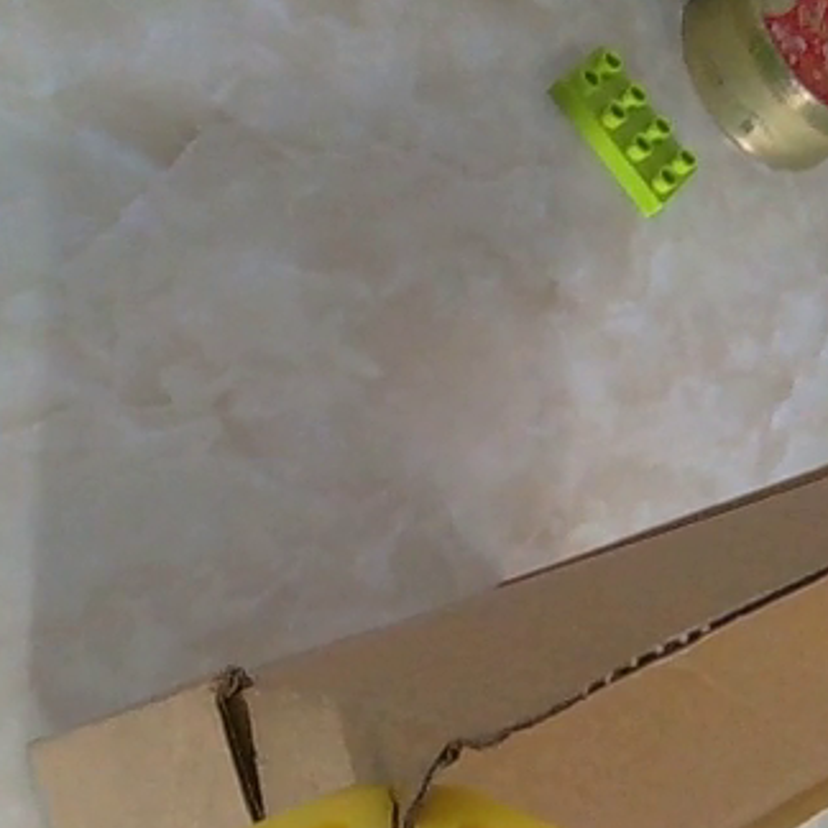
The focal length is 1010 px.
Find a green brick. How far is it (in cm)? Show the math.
Position in the image: (624, 131)
Opposite edges: (577, 66), (676, 193)
Span in pixels = √((676 − 577)² + (193 − 66)²) = 161 px
Real span ≈ 6.2 cm
Distance from the camera = focal length × real span / span in pixels = 1010 × 6.2 / 161 = 38.9 cm
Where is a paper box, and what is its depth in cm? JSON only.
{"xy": [757, 706], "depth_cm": 15.8}
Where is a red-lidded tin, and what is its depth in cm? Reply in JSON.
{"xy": [801, 42], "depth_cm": 41.0}
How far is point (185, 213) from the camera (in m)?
0.31
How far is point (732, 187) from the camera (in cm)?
42.8
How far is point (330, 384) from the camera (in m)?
0.32
